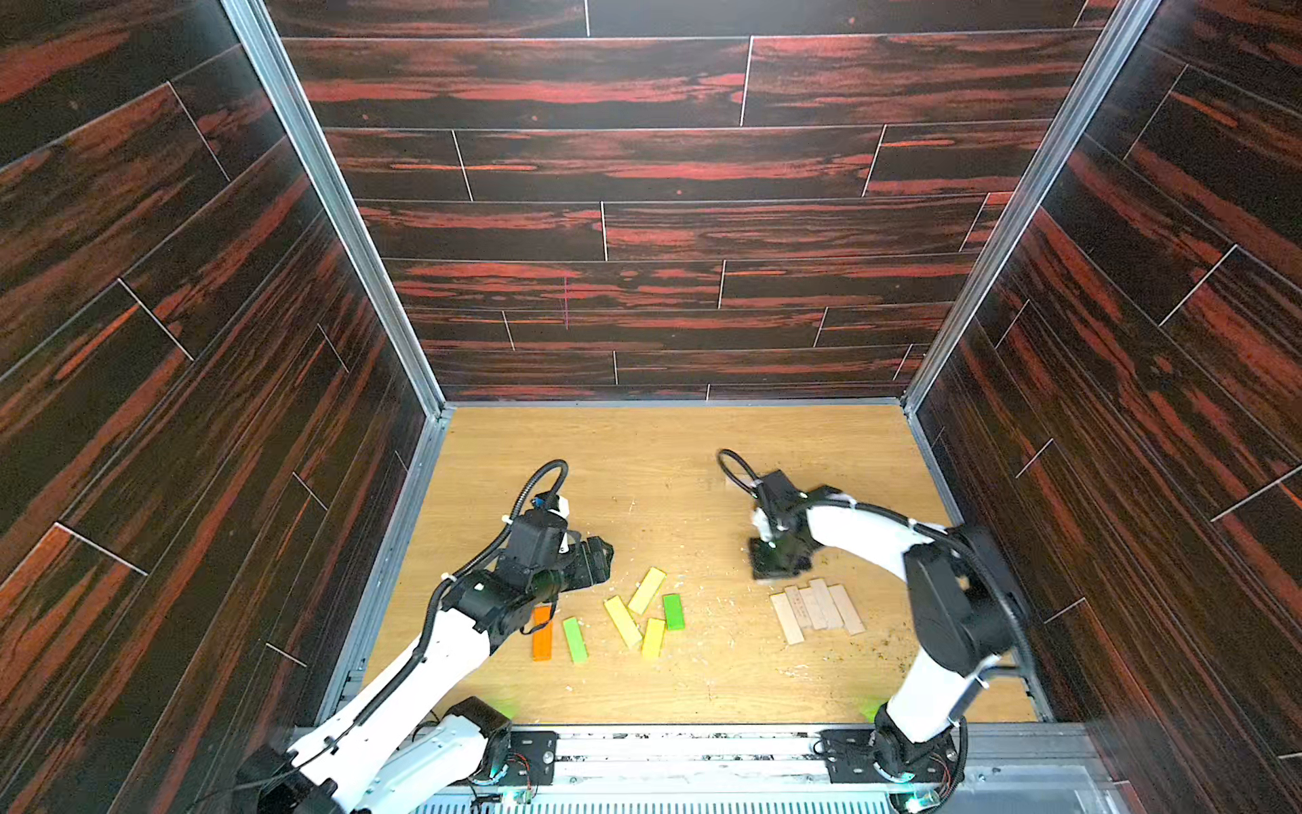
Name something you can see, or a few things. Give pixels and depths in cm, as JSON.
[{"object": "upper yellow block", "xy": [643, 595], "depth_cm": 90.8}, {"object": "left yellow block", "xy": [633, 637], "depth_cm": 85.9}, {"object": "small yellow block", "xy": [655, 627], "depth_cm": 86.5}, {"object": "short green block", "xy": [675, 618], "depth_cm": 88.4}]
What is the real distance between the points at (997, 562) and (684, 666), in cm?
51.4
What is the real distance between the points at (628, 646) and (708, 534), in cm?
26.6
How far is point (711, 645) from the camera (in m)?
0.857
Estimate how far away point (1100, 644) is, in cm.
73.3
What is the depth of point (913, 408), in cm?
124.1
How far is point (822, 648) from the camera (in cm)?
85.8
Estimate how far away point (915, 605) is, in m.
0.512
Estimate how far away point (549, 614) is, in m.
0.682
